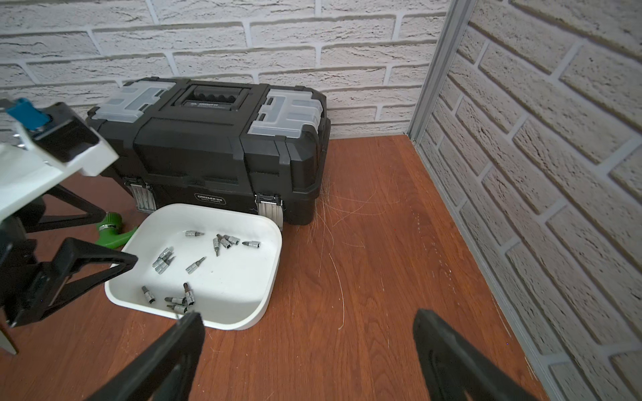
Ignoring left-right and up-down, how far ahead of the fingers along the approach axis is the toolbox at <221, 145> in m? 0.266 m.
Does reaching the toolbox at <221, 145> mean moving the hand left or right? Left.
